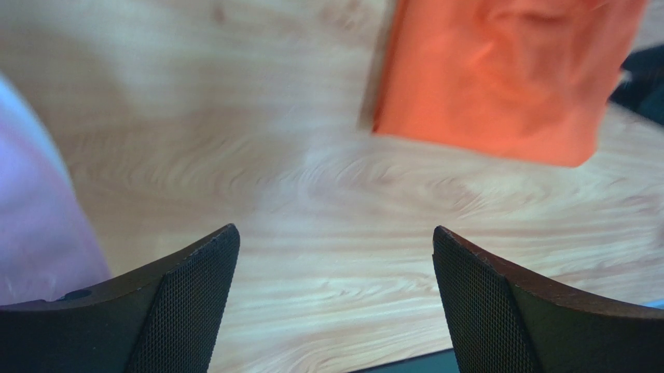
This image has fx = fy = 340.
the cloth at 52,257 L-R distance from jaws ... Left 70 mm.
